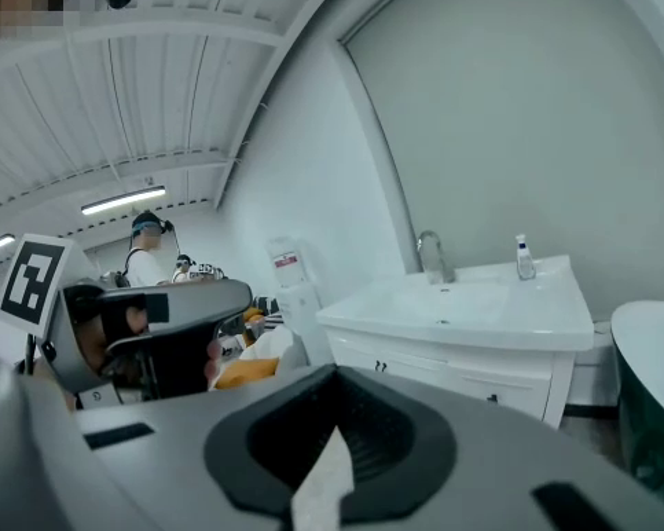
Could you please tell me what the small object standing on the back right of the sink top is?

A small bottle

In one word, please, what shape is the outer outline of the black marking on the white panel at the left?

Square

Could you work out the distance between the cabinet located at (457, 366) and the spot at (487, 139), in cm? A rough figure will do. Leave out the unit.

101

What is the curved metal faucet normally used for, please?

It is used to supply running water for washing.

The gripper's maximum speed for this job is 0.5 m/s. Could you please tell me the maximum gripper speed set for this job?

0.5 m/s

